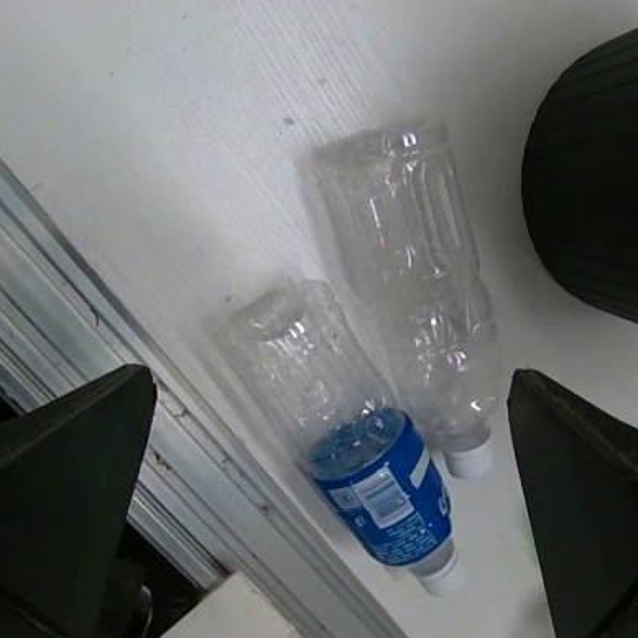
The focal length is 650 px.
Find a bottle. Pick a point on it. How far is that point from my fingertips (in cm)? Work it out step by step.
Where the fingertips would meet: at (327, 381), depth ≈ 14.9 cm
Bottle: at (295, 352), depth ≈ 37.9 cm
Ahead = object depth - fingertip depth = 37.9 - 14.9 = 23.0 cm
Right of the fingertips ≈ -2.7 cm
Down from the fingertips ≈ 0.9 cm
Distance = √(ahead² + right² + down²) = √(23.0² + (-2.7)² + 0.9²) = 23.2 cm
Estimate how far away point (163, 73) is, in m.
0.334
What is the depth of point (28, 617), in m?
0.096
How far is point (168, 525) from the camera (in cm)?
37.5
